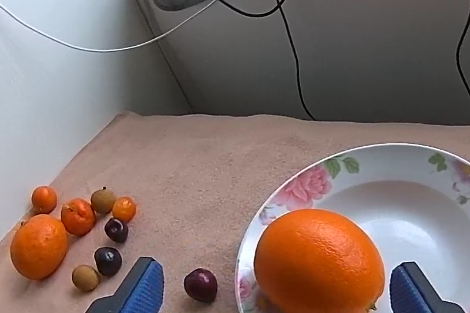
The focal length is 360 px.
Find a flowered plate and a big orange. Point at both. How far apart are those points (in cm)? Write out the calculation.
Flowered plate: pixel (429, 208), depth ≈ 23.5 cm
Big orange: pixel (318, 266), depth ≈ 17.6 cm
Offset across the image ≈ 8.9 cm
Depth offset = 23.5 − 17.6 = 5.9 cm
Straight-line distance = √(offset across the image² + depth offset²) = √(8.9² + 5.9²) = 10.7 cm
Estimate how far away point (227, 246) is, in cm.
28.5
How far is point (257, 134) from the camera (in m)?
0.383
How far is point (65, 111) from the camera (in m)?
0.470
